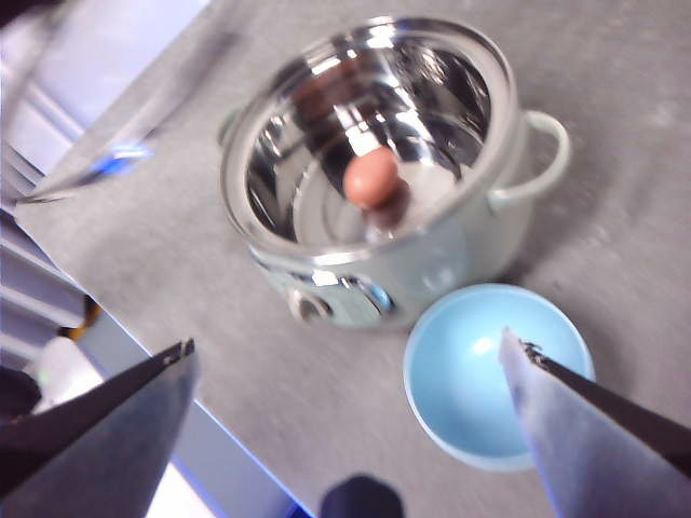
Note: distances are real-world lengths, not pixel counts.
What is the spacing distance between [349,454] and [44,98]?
1360mm

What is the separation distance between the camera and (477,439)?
1.109 feet

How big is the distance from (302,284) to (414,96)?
8.25 inches

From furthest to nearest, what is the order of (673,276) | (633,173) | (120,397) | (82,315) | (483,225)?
(82,315), (633,173), (673,276), (483,225), (120,397)

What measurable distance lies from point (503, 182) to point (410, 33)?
0.163 meters

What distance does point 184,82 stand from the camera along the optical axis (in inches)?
30.17

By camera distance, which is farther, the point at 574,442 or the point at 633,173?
the point at 633,173

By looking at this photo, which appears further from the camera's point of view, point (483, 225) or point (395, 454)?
point (395, 454)

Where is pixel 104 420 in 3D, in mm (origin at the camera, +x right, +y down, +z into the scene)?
(-44, 29, 87)

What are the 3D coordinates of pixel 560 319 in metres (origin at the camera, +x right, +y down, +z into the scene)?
(0.139, 0.042, 0.329)

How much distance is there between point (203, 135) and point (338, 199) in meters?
0.290

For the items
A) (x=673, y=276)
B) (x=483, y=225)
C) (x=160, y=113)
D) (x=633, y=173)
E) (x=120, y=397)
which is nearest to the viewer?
(x=120, y=397)

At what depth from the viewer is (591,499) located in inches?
3.72

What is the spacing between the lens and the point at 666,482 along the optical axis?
0.076 meters

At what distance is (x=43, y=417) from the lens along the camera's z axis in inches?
3.43

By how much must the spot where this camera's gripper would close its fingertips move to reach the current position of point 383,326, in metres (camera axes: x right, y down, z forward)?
(0.024, 0.030, 0.261)

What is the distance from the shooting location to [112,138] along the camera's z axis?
749mm

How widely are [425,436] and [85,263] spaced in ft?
1.575

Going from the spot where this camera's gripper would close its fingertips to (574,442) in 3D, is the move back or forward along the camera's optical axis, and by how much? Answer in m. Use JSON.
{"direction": "back", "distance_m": 0.035}

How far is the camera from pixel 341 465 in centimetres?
38.2

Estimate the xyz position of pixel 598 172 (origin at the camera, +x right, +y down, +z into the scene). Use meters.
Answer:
(0.218, -0.076, 0.437)

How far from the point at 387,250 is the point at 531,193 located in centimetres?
9.9

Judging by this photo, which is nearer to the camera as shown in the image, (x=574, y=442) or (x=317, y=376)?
(x=574, y=442)

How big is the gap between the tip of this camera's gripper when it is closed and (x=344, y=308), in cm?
23.0

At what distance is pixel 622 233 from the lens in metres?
0.401

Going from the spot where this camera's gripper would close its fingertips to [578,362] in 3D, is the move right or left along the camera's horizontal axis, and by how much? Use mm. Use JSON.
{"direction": "right", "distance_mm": 146}

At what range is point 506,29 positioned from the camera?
572 millimetres
